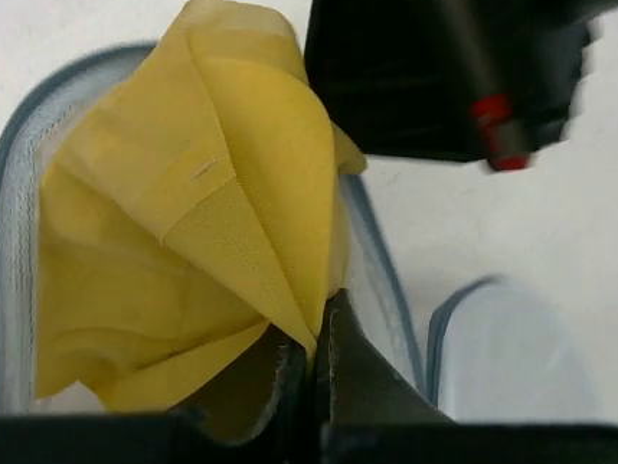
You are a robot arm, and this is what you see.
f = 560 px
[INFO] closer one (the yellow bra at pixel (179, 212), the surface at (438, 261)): the yellow bra at pixel (179, 212)
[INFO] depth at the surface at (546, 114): 4.4 inches
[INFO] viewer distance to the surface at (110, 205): 5.2 inches
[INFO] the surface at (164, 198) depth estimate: 4.5 inches
